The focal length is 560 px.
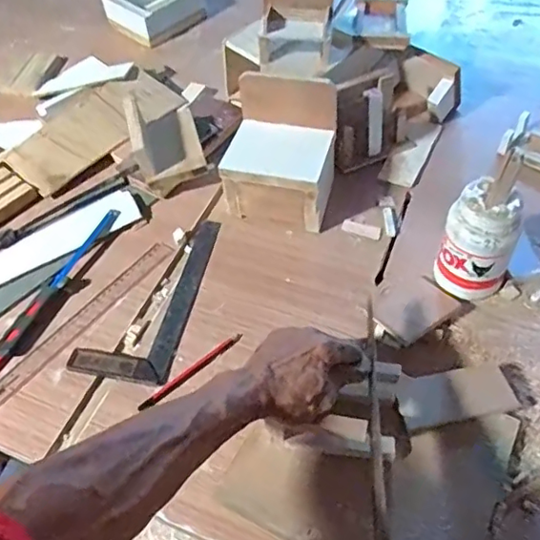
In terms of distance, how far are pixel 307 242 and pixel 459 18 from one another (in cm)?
61.7

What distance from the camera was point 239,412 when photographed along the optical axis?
447 millimetres

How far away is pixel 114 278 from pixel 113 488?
1.356 feet

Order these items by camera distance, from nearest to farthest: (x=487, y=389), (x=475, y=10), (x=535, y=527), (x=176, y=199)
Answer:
(x=535, y=527) < (x=487, y=389) < (x=176, y=199) < (x=475, y=10)

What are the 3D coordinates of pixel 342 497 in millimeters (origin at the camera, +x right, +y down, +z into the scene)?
(67, 212, 526)

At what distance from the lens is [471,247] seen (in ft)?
1.992

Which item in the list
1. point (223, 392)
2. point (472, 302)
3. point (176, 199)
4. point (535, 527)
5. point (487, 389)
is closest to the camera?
point (223, 392)

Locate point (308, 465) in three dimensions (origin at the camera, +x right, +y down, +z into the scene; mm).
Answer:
(37, 187, 542)

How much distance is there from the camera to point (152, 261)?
0.741m

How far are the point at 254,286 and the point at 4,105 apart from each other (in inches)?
24.50

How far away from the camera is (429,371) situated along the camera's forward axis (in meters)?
0.606

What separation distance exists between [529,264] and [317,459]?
366mm

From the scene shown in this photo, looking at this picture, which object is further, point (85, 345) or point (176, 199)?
point (176, 199)

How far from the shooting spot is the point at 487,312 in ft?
2.164

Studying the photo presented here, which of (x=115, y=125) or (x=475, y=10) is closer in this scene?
(x=115, y=125)

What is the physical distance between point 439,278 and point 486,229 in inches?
4.18

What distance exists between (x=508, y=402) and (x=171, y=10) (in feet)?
2.993

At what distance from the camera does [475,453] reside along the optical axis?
543 mm

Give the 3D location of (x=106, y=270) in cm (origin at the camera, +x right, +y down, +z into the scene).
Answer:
(-21.4, 0.1, 73.8)

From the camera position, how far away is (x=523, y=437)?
1.859ft

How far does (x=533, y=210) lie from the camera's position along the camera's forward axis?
755mm

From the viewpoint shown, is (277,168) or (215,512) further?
(277,168)

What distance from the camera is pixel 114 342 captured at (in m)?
0.669
